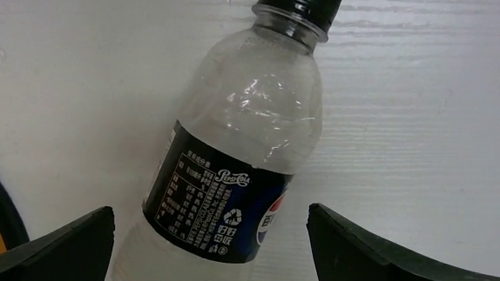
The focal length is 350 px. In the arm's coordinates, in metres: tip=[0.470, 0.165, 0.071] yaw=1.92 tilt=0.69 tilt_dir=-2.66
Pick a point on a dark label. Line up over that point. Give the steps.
Dark label: pixel (212, 204)
Spot straight below the gripper: (210, 213)
Error right in the picture ≈ 0.003 m
Error up in the picture ≈ 0.009 m
Picture right, in the arm's axes = (cos(yaw), sin(yaw)) = (cos(1.92), sin(1.92)) = (-0.342, 0.940)
Picture up, in the arm's axes = (-sin(yaw), cos(yaw)) = (-0.940, -0.342)
Move = error right · picture right + error up · picture up = 0.003 · (-0.342, 0.940) + 0.009 · (-0.940, -0.342) = (-0.009, 0.000) m
Goal = tip + move = (0.470, 0.165) + (-0.009, 0.000) = (0.461, 0.165) m
Length of the move = √((-0.009)² + 0.000²) = 0.009 m
Lined up to begin with (within 0.02 m)? 0.009 < 0.02, so yes
